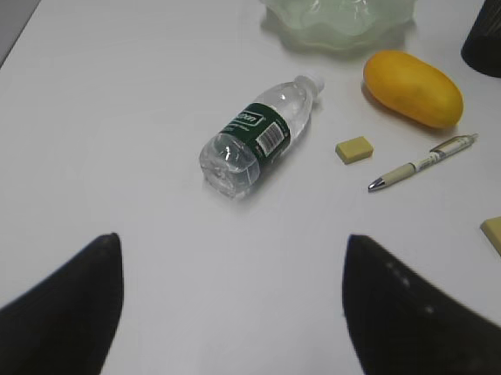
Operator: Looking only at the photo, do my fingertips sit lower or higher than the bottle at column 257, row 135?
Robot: lower
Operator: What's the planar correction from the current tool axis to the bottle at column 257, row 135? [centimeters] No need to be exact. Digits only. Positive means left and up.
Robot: (-3, -6)
